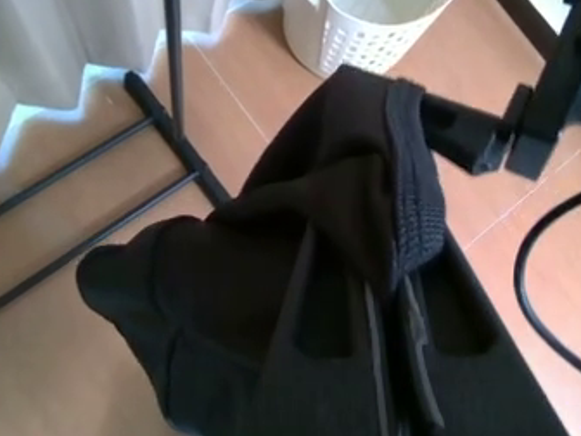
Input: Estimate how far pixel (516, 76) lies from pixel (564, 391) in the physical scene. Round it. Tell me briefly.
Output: 0.8 m
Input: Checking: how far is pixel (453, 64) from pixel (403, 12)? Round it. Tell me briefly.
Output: 0.2 m or so.
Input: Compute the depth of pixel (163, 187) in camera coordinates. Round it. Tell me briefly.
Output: 1.3 m.
